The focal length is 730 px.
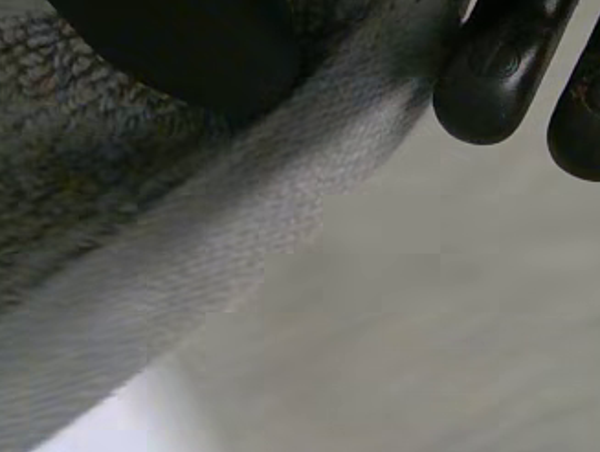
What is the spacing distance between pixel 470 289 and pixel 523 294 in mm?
41

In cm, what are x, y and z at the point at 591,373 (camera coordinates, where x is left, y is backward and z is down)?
(-22.4, -54.6, 11.4)

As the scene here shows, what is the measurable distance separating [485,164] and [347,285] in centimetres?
14.6

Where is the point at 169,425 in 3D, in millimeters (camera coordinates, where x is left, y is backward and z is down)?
(95, -567, 147)

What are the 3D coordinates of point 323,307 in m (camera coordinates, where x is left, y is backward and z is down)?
(-0.020, -0.594, 0.065)

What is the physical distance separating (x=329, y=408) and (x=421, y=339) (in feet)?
0.328

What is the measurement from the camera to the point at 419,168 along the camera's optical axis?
0.547 m

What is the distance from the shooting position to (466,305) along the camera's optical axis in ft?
1.842

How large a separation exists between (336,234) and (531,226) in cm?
15.1

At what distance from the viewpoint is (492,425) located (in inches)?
22.72

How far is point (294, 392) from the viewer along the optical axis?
2.026 feet

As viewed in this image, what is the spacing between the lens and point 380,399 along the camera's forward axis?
23.57 inches

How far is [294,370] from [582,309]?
23.6 centimetres

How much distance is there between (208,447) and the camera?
0.602m

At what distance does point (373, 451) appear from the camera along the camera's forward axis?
61.1cm

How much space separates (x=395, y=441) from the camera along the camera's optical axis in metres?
0.604

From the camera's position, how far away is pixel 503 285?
0.550 m
